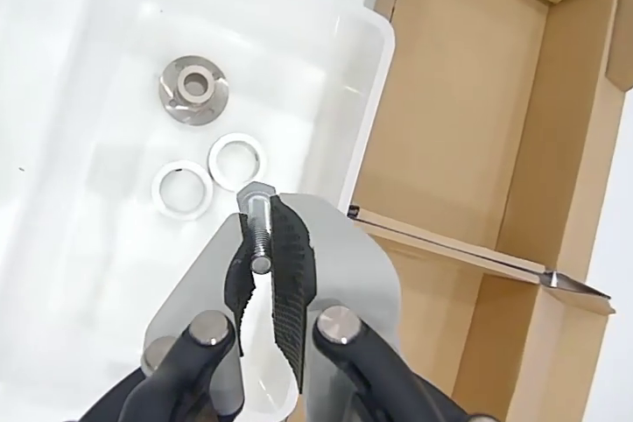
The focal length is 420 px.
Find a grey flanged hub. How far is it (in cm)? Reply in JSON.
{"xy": [193, 91], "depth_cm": 34.2}
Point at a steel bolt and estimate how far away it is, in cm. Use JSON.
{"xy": [256, 230], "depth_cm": 12.5}
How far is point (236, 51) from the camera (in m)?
0.362
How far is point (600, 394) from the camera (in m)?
1.449
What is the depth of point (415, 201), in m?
0.413
